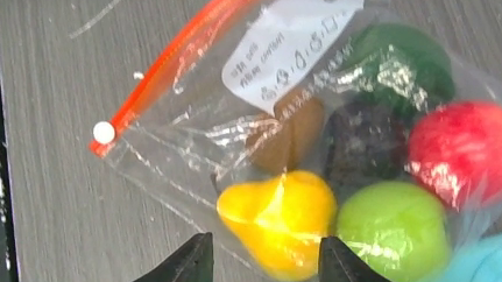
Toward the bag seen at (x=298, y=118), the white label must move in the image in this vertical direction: down.
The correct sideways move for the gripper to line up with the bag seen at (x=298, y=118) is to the right.
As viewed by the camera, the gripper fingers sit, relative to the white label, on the left.
